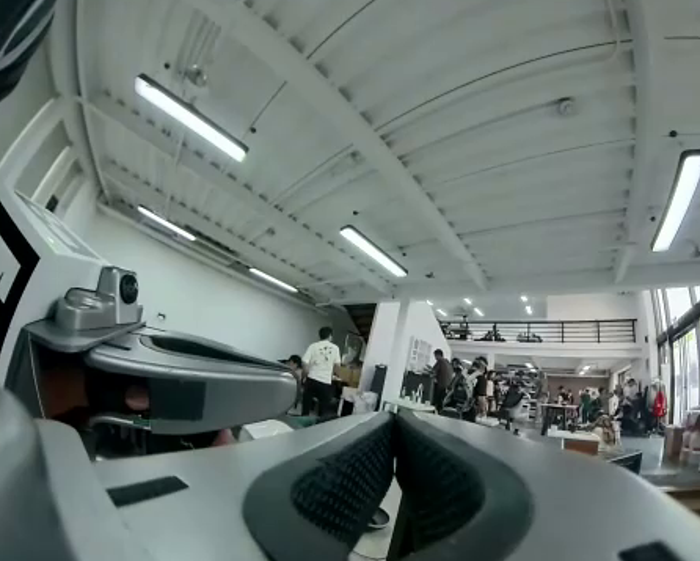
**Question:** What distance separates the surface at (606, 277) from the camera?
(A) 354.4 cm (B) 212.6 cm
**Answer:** B

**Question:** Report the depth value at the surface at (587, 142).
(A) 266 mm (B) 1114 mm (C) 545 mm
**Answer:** B

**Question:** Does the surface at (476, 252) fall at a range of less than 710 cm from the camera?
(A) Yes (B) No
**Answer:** A

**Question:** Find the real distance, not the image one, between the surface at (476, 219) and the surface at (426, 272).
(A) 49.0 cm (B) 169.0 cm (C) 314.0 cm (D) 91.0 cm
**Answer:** B

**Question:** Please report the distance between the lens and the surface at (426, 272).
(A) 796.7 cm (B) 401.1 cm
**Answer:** B

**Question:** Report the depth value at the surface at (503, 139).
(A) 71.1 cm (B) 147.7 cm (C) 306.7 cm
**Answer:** B

